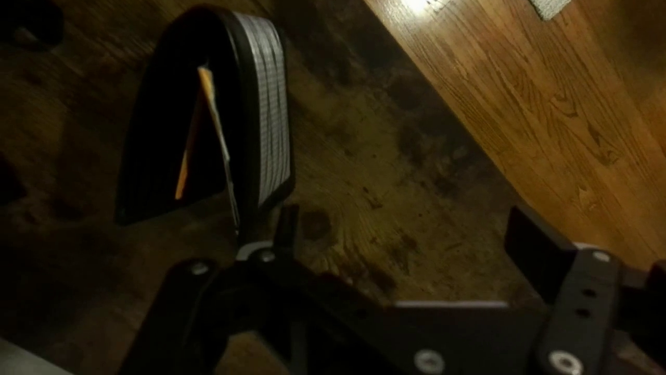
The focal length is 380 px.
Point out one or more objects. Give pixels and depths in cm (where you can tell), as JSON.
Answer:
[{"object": "folded black wallet", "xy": [245, 120]}, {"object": "wooden tabletop", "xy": [354, 156], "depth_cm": 27.9}]

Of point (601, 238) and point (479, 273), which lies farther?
point (601, 238)

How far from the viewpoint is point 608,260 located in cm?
11.4

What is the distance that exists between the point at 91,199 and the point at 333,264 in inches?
7.06

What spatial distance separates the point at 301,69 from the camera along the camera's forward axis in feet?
0.826

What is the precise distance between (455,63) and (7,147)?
3.400ft

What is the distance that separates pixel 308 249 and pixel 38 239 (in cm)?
18.7

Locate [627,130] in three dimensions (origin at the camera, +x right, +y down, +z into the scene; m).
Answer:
(0.941, -0.185, 1.232)

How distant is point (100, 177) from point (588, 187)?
1436 mm

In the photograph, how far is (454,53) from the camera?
1.053 metres

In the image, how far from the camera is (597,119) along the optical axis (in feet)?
3.929

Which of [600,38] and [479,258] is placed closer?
[479,258]

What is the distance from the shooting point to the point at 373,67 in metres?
0.259

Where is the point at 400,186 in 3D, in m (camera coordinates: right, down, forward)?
(0.050, -0.002, 0.293)

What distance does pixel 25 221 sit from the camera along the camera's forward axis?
0.257 metres

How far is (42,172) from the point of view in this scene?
248 mm

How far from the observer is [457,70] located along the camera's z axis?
3.509ft

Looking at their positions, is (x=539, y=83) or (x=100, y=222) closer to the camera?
(x=100, y=222)
